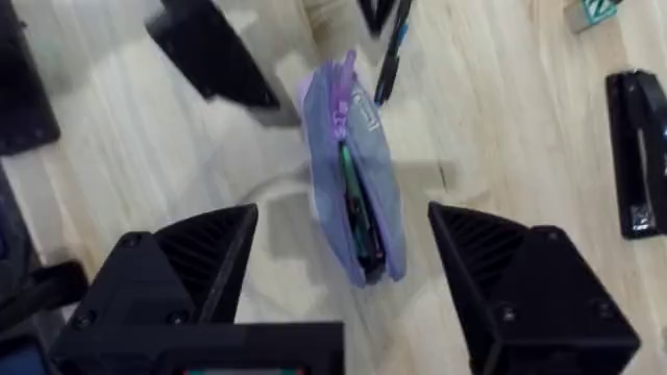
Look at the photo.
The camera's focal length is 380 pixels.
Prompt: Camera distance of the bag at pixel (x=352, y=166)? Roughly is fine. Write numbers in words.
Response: thirty-two centimetres

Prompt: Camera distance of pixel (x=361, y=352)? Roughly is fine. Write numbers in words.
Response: forty-three centimetres

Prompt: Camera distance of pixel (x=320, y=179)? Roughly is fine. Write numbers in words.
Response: thirty-six centimetres

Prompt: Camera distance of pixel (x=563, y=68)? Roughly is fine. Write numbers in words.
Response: forty-one centimetres

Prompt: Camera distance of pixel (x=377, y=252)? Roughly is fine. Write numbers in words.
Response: thirty-six centimetres

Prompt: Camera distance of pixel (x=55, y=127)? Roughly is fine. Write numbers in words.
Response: forty centimetres

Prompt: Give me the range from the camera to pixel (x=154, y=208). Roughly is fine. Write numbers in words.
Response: forty-two centimetres

